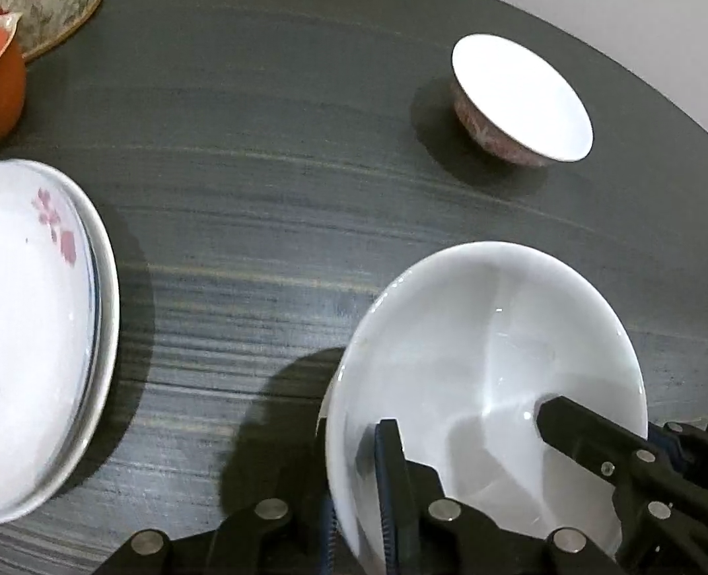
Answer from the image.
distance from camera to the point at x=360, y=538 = 9 cm
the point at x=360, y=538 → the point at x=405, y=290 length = 7 cm
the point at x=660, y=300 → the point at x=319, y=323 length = 30 cm
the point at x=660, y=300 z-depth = 28 cm
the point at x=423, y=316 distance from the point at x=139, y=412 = 14 cm
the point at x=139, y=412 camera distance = 17 cm
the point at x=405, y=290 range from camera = 11 cm
